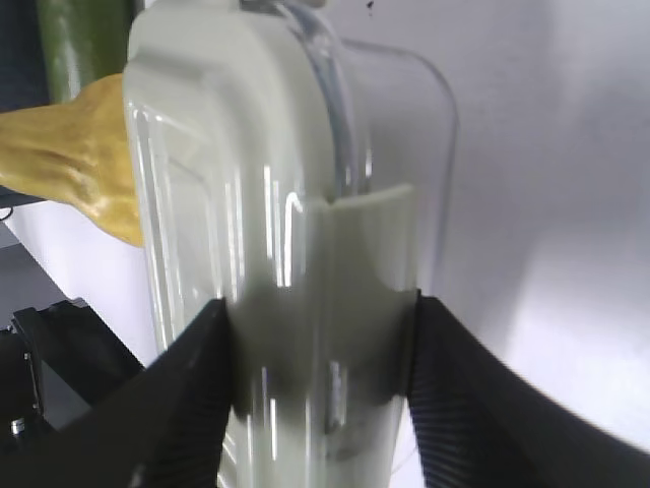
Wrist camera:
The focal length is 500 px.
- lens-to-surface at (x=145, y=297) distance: 0.350 metres
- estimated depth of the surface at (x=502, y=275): 0.135 metres
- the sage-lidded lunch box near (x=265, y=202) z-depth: 0.097 metres
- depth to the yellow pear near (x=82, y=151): 0.189 metres
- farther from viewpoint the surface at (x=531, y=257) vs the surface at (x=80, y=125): the surface at (x=80, y=125)
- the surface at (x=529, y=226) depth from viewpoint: 0.125 metres
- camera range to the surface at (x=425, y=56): 0.137 metres
